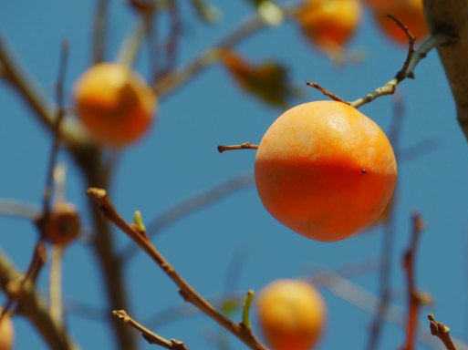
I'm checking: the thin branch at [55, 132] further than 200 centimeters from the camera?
No

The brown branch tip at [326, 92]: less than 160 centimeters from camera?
Yes

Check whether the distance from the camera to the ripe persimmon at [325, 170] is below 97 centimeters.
Yes

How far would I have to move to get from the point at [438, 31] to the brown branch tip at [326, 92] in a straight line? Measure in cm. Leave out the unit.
8.7

